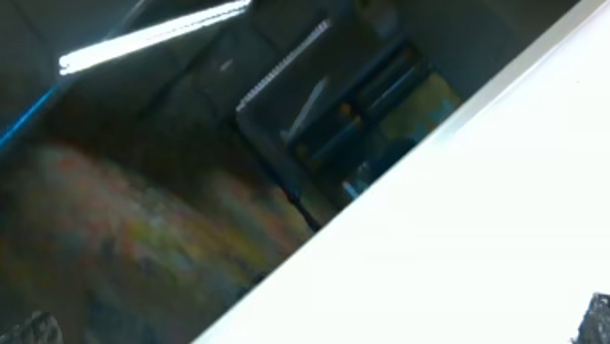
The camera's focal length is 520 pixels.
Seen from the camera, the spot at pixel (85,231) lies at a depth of 6.9 ft.
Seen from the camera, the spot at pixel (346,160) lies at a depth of 11.1 ft.
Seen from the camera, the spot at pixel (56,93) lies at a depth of 7.9 ft.
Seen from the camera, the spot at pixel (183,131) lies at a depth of 9.8 ft.
